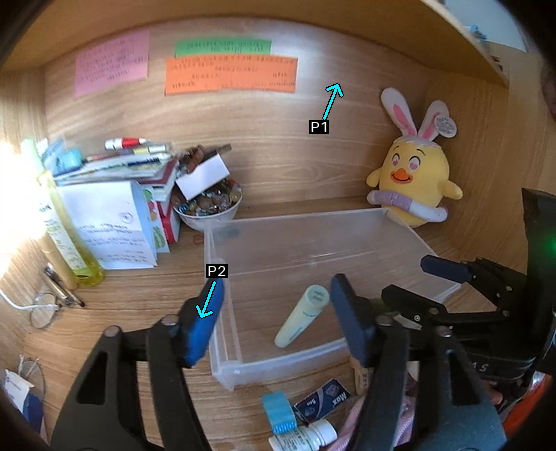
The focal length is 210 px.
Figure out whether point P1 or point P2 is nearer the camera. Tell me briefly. Looks like point P2.
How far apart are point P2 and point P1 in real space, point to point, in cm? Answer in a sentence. The distance is about 38.9 cm.
